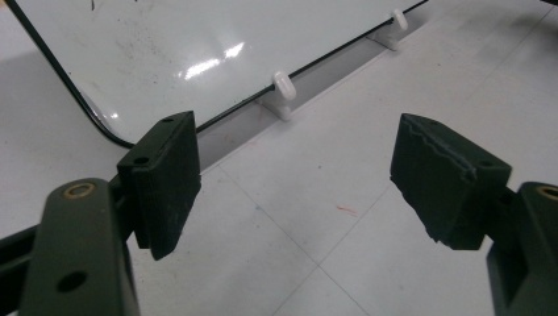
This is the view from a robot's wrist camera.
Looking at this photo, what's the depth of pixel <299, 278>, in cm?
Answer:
15.7 cm.
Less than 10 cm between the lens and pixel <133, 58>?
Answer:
No.
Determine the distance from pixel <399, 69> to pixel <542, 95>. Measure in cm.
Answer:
15.0 cm.
